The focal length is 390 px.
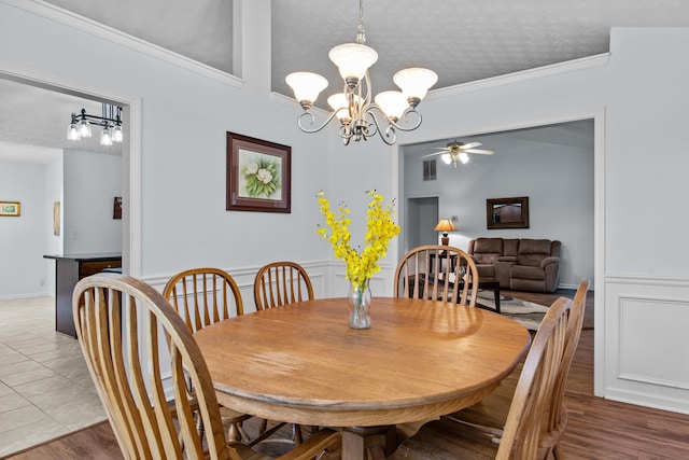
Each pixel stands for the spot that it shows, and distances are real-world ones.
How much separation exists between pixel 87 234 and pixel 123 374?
6.46 metres

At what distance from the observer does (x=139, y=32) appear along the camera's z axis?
104 inches

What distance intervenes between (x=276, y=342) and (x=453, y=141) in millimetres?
5857

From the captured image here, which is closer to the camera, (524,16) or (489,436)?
(489,436)

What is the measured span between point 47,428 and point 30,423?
15cm

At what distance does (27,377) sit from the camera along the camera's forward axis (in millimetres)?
3076

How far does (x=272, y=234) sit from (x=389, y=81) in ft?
6.28

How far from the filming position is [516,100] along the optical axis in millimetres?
3158

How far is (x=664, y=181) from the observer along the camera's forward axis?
8.45 ft

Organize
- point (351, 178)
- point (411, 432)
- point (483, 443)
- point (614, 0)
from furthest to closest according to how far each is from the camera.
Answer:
point (351, 178) > point (614, 0) > point (411, 432) > point (483, 443)

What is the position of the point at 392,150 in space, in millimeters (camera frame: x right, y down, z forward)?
(460, -765, 3793)

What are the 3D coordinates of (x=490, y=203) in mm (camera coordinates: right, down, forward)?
(3168, -585, 8578)

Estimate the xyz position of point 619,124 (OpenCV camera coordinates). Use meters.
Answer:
(1.89, -0.73, 2.71)

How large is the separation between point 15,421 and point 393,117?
287 cm

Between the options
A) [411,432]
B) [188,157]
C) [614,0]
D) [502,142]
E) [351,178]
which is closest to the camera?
[411,432]

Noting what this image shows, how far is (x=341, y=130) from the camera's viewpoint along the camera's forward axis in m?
2.51

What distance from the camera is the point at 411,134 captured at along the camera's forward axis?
3676 millimetres

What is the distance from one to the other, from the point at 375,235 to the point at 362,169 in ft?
8.19

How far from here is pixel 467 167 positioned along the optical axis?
29.3ft

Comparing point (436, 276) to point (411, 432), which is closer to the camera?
point (411, 432)

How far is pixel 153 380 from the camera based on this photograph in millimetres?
799

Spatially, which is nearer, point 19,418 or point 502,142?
point 19,418

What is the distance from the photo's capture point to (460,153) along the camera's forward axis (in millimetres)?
6531
